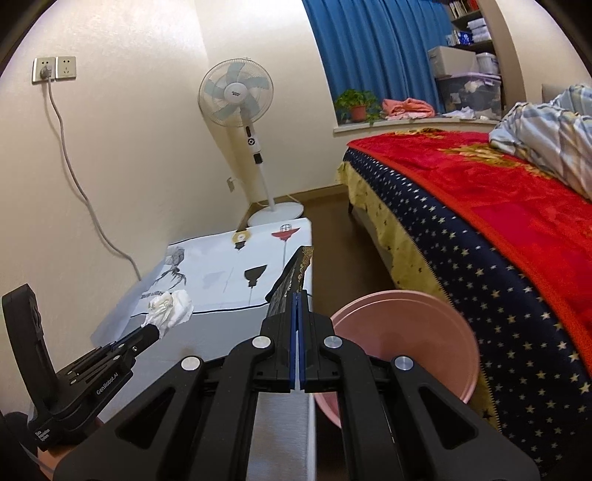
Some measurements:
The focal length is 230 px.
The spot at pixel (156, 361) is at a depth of 13 in.
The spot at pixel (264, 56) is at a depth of 46 in.
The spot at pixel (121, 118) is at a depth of 19 in.
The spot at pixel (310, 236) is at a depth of 22 in.
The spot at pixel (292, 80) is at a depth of 50 in.
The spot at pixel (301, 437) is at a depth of 7 in.
